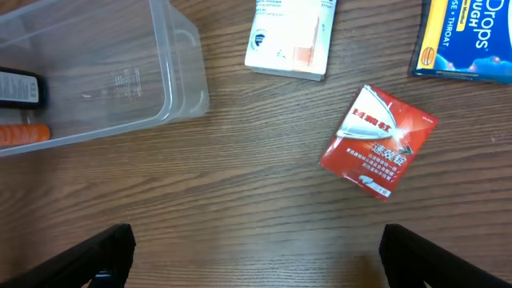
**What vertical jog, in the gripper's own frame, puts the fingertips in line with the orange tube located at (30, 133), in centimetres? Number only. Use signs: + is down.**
+6.2

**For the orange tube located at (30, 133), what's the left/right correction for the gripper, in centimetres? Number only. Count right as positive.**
-30.5

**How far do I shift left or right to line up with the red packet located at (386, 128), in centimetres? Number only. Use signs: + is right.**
+11.9

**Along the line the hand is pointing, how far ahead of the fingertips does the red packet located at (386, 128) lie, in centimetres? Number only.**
14.7

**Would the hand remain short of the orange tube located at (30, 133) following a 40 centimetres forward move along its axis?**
No

